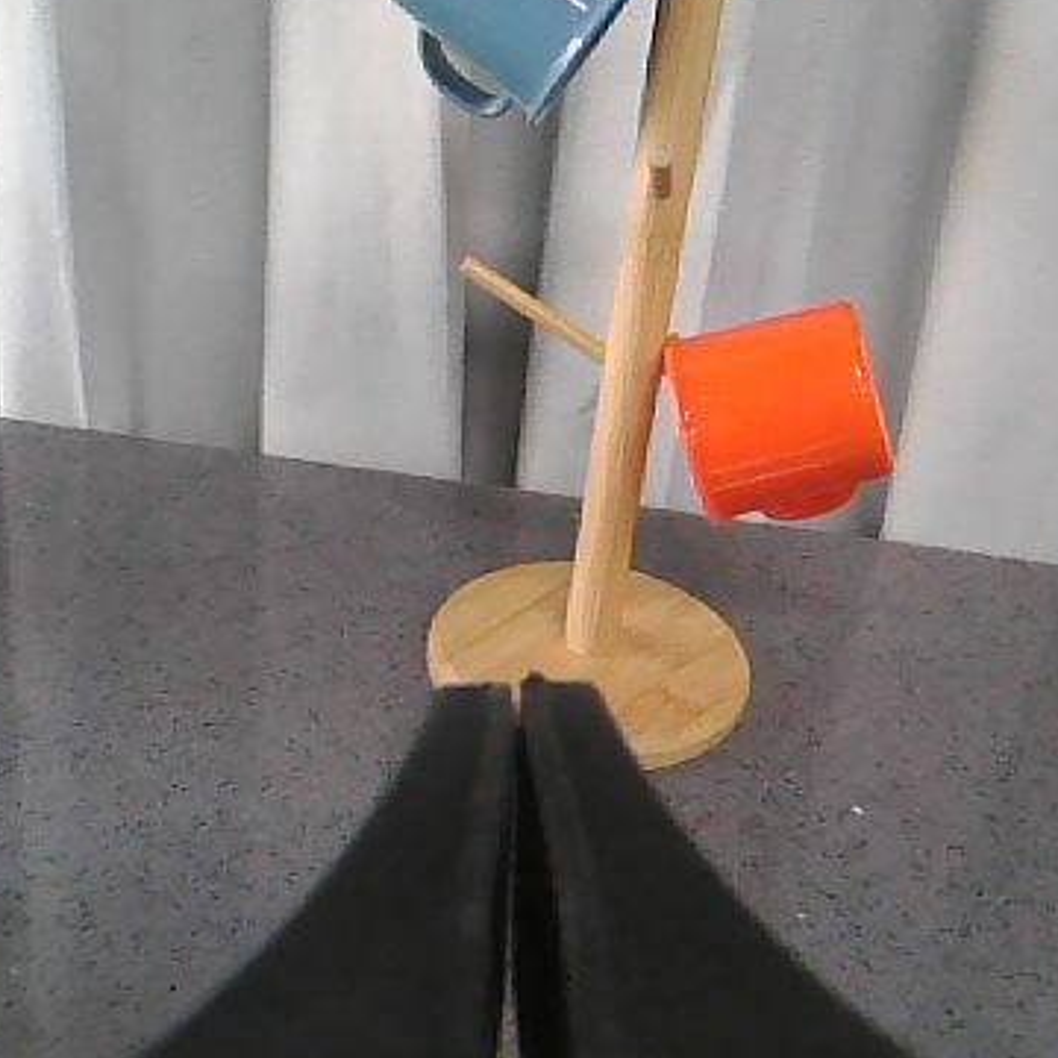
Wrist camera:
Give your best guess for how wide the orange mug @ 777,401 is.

0.067 meters

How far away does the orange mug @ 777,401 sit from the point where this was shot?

0.501 meters

